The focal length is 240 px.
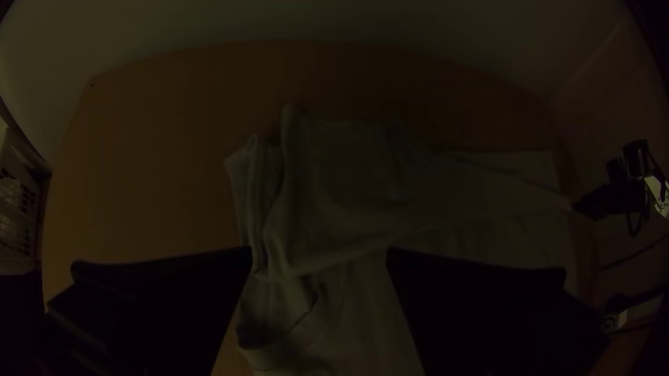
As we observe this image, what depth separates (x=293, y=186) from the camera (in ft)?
0.724

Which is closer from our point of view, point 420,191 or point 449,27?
point 420,191

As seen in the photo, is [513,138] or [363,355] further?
[513,138]

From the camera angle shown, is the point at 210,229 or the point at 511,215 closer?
the point at 210,229

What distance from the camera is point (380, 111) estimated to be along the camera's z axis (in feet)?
0.987

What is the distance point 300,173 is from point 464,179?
20.2 cm

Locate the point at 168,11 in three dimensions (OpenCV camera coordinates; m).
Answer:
(-0.233, -0.279, 0.237)

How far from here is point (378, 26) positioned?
1.181 feet

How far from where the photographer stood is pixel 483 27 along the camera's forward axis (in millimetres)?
348

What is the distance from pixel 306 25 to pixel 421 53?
0.839ft

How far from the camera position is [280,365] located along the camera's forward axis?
164 mm

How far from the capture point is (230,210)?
0.217 metres

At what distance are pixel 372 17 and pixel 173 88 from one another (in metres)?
0.349

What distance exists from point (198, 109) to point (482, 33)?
0.593 meters

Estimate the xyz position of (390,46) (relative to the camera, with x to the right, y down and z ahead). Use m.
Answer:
(0.142, -0.288, 0.402)

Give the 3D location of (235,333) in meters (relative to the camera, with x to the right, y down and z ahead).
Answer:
(-0.072, 0.122, 0.171)

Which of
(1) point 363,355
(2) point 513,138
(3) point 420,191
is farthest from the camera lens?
(2) point 513,138

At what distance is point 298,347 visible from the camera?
0.174 m

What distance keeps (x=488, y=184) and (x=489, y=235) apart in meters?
0.071

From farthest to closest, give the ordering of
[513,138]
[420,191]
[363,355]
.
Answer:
[513,138], [420,191], [363,355]

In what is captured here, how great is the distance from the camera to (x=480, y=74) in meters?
0.433

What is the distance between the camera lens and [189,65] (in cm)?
28.7
